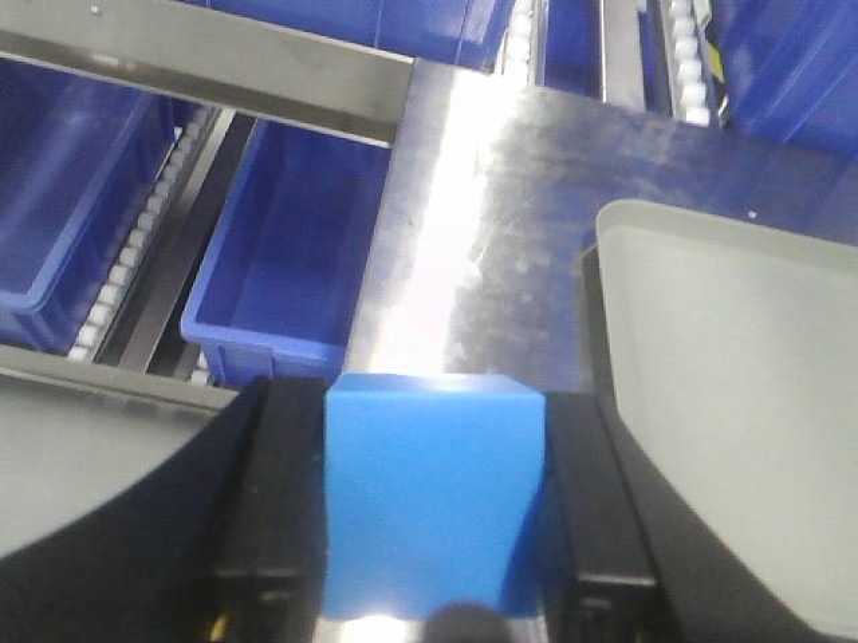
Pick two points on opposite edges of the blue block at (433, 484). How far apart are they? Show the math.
Real size ≈ 3.7 cm
Edge pixels: (433, 378), (433, 610)
Size in pixels = 610 - 378 = 232 px
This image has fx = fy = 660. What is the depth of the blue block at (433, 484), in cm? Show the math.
Distance from the camera = focal length · real size / size in pixels = 660 · 3.7 / 232 = 10.5 cm
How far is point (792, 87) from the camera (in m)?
0.518
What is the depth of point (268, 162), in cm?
108.1
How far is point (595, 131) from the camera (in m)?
0.508
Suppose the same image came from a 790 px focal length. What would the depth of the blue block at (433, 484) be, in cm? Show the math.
Distance from the camera = focal length · real size / size in pixels = 790 · 3.7 / 232 = 12.6 cm
